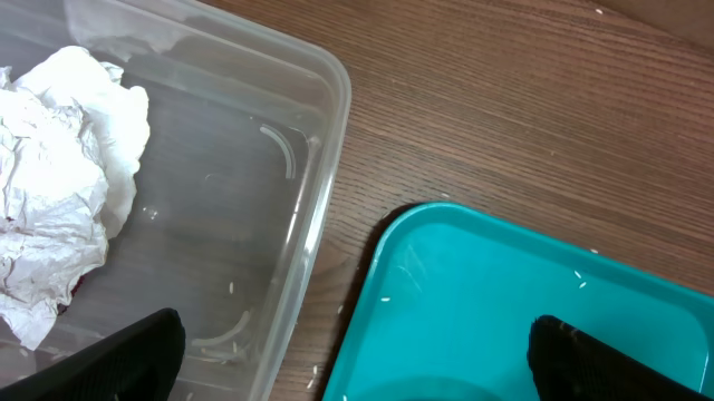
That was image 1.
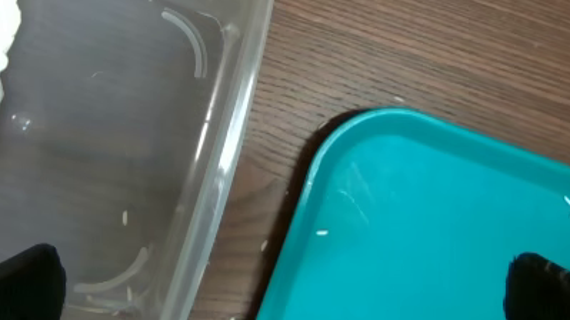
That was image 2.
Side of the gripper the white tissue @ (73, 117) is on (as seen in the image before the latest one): left
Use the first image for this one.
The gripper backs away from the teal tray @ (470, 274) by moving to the left.
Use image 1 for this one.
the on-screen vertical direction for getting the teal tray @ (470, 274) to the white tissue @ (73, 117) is up
